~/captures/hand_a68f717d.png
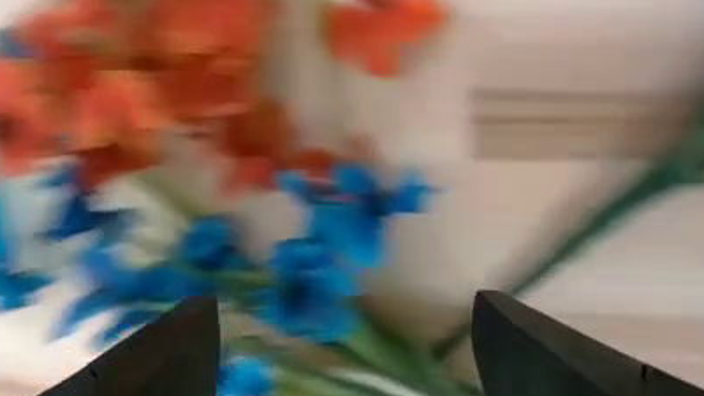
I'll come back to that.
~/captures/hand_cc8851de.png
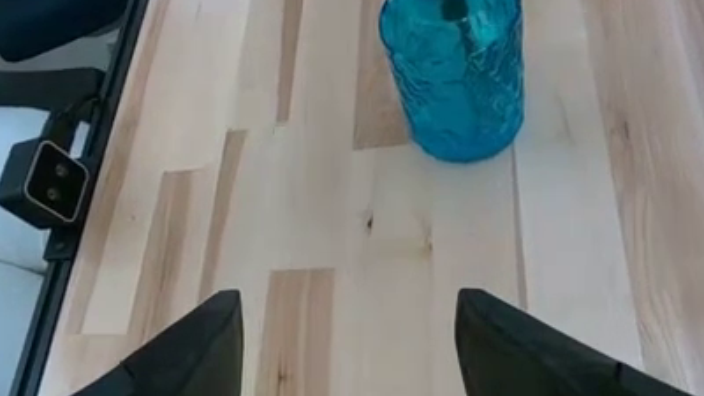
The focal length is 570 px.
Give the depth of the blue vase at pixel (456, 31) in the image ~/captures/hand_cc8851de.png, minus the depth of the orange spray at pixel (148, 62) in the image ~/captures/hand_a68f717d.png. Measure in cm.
4.7 cm

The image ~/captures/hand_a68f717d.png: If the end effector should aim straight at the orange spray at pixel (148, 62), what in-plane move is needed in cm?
left 6.1 cm / up 3.8 cm

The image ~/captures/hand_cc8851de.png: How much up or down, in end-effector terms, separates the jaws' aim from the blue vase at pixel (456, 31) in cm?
up 4.6 cm

